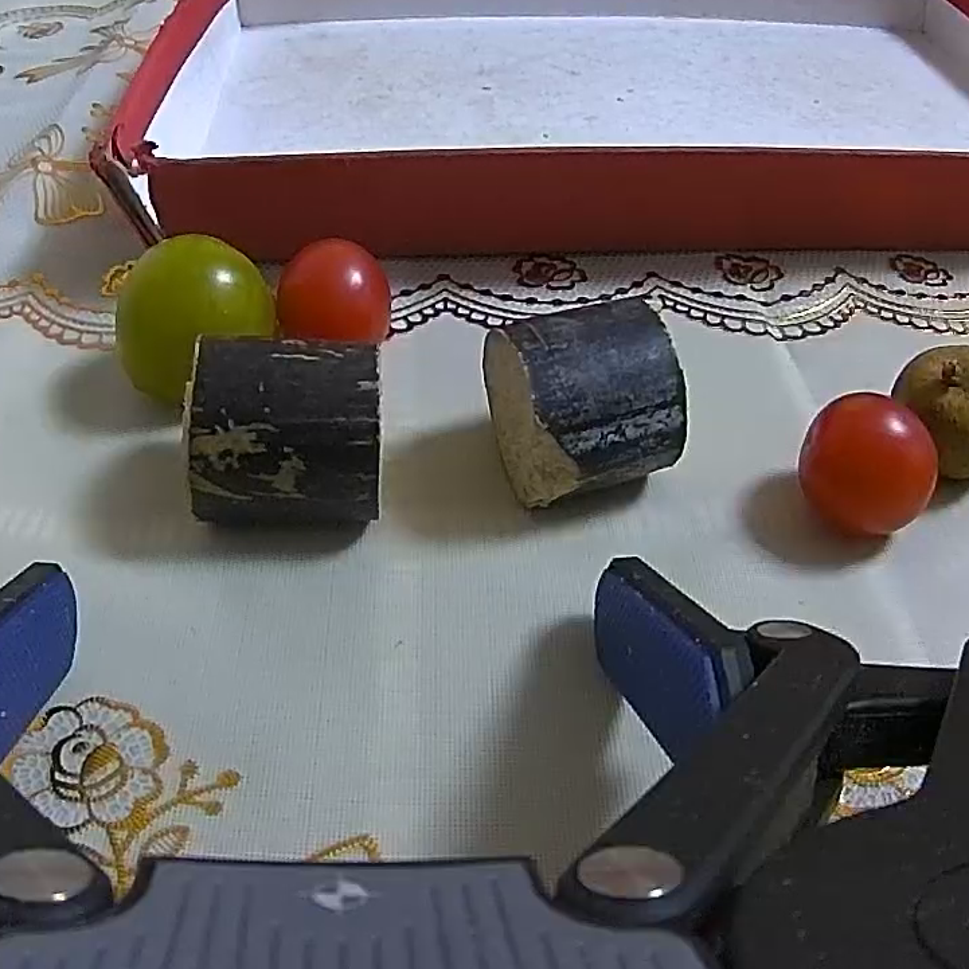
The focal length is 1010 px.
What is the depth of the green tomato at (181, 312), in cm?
20.9
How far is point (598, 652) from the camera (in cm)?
14.7
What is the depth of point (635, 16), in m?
0.397
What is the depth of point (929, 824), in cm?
5.8
